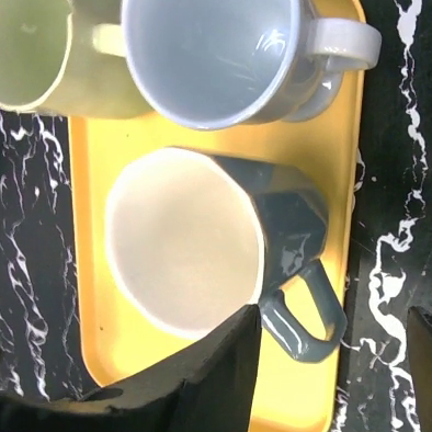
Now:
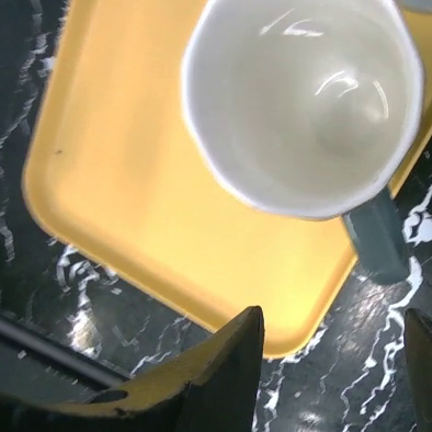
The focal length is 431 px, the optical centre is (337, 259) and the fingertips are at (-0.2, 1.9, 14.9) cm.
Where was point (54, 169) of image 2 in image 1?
[101, 343]
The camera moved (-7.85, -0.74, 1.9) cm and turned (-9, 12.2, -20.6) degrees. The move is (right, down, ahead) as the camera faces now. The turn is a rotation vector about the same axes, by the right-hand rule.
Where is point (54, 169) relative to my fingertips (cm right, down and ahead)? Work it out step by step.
In image 1: (101, 343)
Lens distortion: small
Without the rotation = (101, 343) rotated by (9, -12.2, 20.6) degrees = (-39, 163)
Disparity in x = -39 - 54 = -93 px
Pixels from centre = -39 - 337 = -376 px
Depth = (focal length · move right - pixels from centre · move ahead) / disparity = (431 · (-7.85) - (-376) · 1.9) / (-93) = (-3383.35 - (-714.4)) / (-93) = -2668.95 / (-93) = 28.7 cm
Right of the camera ≈ -19.1 cm
Down from the camera ≈ -6.1 cm
Offset = (right, down, depth) - fingertips = (-19.1, -6.1, 28.7) - (-0.2, 1.9, 14.9) = (-18.9, -8.0, 13.8) cm
Would closing now pinch that exact spot? no
